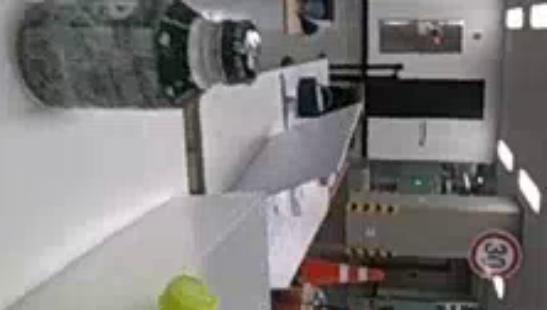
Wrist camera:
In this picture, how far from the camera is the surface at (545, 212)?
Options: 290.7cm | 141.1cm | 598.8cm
598.8cm
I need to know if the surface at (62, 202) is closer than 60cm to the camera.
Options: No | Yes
Yes
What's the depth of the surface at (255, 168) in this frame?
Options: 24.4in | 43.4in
43.4in
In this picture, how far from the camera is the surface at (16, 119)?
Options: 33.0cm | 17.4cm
33.0cm
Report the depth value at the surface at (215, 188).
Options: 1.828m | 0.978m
0.978m
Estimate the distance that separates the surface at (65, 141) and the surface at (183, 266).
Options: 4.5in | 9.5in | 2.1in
4.5in
